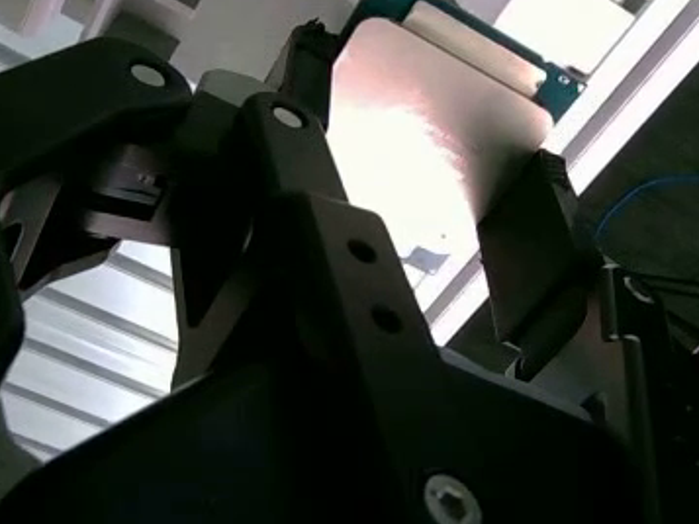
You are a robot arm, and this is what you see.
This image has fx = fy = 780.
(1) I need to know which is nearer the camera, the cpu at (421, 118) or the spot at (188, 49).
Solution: It's the cpu at (421, 118).
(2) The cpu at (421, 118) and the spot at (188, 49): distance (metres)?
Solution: Just about 0.198m.
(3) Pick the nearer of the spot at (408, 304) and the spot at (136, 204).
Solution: The spot at (408, 304) is closer.
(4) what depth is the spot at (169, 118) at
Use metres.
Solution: The spot at (169, 118) sits about 0.105m away.
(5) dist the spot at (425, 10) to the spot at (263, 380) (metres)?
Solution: ~0.090m
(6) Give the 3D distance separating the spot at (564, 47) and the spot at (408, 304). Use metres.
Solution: Somewhere around 0.270m.
